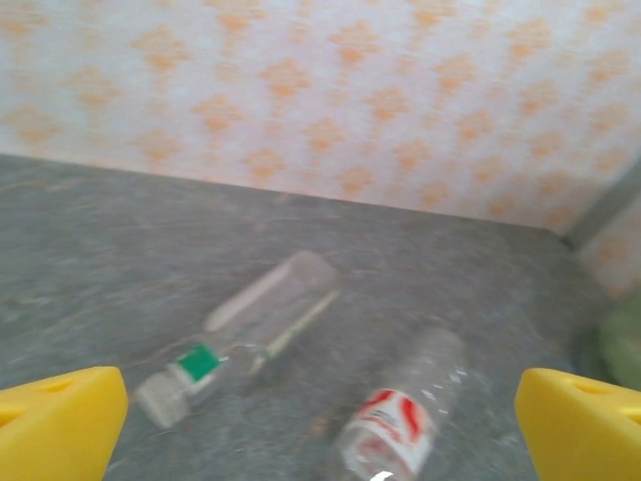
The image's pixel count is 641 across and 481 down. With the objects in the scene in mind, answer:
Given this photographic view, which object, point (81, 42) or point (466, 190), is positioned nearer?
point (81, 42)

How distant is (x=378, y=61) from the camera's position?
486 millimetres

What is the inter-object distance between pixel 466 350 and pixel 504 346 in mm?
63

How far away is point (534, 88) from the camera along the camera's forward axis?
0.547 m

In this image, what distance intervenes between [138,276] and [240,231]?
13.8cm

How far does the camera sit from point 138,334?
1.188 feet

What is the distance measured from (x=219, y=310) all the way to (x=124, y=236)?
0.564ft

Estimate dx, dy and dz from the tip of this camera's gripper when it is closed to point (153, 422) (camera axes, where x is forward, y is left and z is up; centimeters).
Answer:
(22.0, 13.1, -11.0)

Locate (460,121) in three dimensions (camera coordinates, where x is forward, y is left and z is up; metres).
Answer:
(0.565, -0.208, 0.172)

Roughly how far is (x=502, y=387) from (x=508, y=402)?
0.018 meters

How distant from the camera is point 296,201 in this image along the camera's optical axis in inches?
22.92

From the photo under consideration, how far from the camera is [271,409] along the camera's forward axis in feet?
1.148

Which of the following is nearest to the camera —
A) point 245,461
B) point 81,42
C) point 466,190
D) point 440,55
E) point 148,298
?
point 245,461

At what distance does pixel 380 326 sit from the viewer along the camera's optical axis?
458 millimetres

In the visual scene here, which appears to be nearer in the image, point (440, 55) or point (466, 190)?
point (440, 55)

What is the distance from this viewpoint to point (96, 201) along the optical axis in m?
0.462

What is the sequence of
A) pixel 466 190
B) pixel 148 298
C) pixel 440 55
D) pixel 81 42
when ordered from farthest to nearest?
pixel 466 190 > pixel 440 55 > pixel 81 42 > pixel 148 298

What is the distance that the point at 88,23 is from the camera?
1.342ft

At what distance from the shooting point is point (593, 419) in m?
0.069

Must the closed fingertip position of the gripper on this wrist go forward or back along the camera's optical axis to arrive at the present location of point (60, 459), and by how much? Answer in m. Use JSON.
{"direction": "back", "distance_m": 0.021}

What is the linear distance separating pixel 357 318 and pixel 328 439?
0.145m

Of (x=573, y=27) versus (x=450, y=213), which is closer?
(x=573, y=27)

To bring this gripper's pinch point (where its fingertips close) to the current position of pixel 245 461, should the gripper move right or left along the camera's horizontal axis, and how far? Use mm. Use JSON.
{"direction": "left", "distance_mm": 57}

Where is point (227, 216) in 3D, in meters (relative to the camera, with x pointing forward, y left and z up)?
(0.513, 0.114, 0.032)

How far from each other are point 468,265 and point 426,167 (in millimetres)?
163

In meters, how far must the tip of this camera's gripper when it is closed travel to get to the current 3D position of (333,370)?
0.319

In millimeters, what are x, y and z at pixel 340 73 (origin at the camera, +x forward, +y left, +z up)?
(489, -30, 209)
